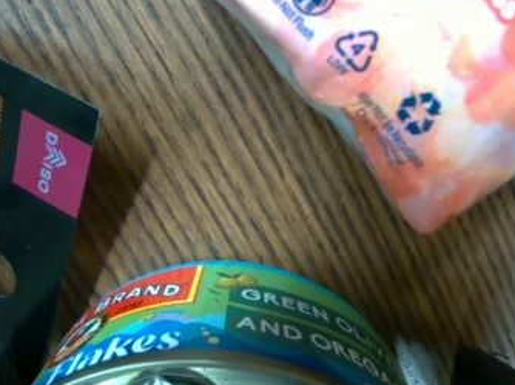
To avoid crossing, the arm entering from the image's right edge should take which object, the can at x=221, y=365 or the packet at x=461, y=28?
the packet
Is it true that the packet at x=461, y=28 is anywhere but the right half of the image?
no
